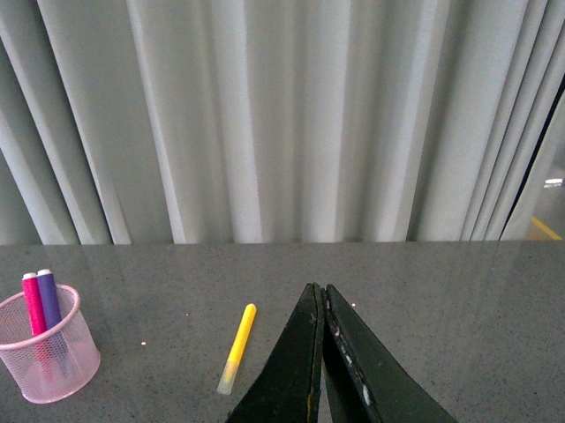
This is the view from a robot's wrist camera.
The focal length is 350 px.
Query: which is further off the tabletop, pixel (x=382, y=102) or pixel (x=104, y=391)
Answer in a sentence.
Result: The one that's higher is pixel (x=382, y=102).
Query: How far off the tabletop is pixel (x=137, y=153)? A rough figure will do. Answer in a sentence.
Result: Pixel (x=137, y=153) is 17 cm above the tabletop.
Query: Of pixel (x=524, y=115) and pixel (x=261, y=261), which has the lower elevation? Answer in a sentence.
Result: Of pixel (x=524, y=115) and pixel (x=261, y=261), pixel (x=261, y=261) is lower.
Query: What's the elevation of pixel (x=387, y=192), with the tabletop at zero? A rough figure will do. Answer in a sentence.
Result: Measured up from the tabletop, pixel (x=387, y=192) is at 10 cm.
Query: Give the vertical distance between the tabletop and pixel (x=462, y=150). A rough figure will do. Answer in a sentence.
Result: Pixel (x=462, y=150) is 18 cm above the tabletop.
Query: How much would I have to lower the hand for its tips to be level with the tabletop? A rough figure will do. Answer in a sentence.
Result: To bring its tips level with the tabletop, the hand must descend 29 cm.
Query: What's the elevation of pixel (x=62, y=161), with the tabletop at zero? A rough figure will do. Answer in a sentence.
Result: Relative to the tabletop, the height of pixel (x=62, y=161) is 18 cm.
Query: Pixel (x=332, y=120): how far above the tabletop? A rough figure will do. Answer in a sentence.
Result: Pixel (x=332, y=120) is 23 cm above the tabletop.
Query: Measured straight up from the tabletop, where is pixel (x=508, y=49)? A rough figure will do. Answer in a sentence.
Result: Relative to the tabletop, the height of pixel (x=508, y=49) is 33 cm.
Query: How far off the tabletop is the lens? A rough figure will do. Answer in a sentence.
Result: The camera is 35 cm above the tabletop.
